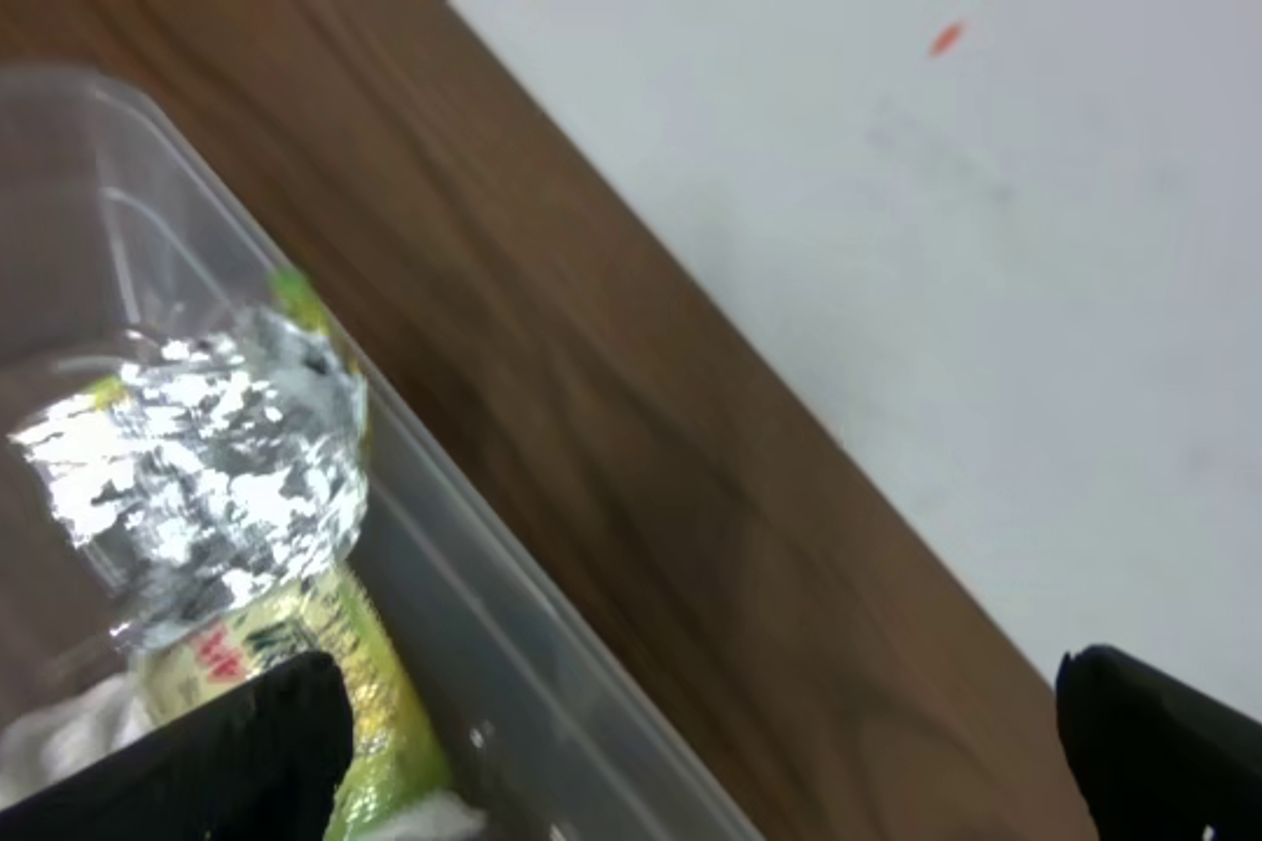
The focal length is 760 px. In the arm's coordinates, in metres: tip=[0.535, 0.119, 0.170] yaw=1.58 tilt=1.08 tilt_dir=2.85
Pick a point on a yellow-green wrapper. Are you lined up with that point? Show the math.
Yellow-green wrapper: pixel (311, 617)
Going straight down, the gripper lands at: (435, 787)
Error right in the picture ≈ -0.040 m
Error up in the picture ≈ 0.034 m
Picture right, in the arm's axes = (cos(yaw), sin(yaw)) = (cos(1.58), sin(1.58)) = (-0.009, 1.000)
Picture up, in the arm's axes = (-sin(yaw), cos(yaw)) = (-1.000, -0.009)
Move = error right × picture right + error up × picture up = -0.040 × (-0.009, 1.000) + 0.034 × (-1.000, -0.009) = (-0.034, -0.040) m
Target = tip + move = (0.535, 0.119) + (-0.034, -0.040) = (0.501, 0.079) m
Distance to move = √((-0.034)² + (-0.040)²) = 0.052 m
Lined up (within 0.02 m)? 0.052 ≥ 0.02, so no
